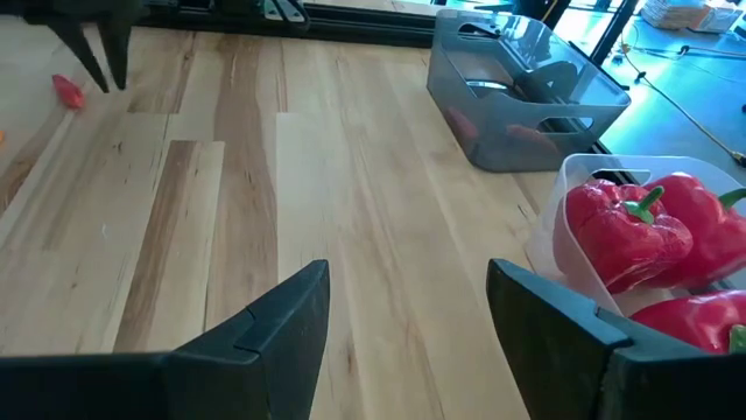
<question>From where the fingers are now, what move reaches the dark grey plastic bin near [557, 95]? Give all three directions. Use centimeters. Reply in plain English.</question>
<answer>20.3 cm to the right, 2.7 cm up and 37.8 cm forward in the gripper frame.</answer>
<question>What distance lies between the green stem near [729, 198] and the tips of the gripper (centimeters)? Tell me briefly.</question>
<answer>About 26.1 cm from the green stem near [729, 198].</answer>
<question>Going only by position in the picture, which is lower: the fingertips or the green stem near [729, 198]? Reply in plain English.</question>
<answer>In the picture, the fingertips appear lower than the green stem near [729, 198].</answer>
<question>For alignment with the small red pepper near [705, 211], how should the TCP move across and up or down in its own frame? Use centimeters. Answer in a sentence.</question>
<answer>The sideways and vertical offset from the gripper's axis to the small red pepper near [705, 211] is 19.5 cm to the right and 2.8 cm down.</answer>
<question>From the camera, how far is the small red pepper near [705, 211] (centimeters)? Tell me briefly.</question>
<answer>Looks like 23.6 cm.</answer>
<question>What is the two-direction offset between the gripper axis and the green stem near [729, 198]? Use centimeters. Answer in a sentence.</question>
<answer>To center the green stem near [729, 198] on the tool axis, the gripper moves 21.9 cm to the right and 2.3 cm down.</answer>
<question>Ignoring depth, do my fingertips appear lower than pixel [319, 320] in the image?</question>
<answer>No.</answer>
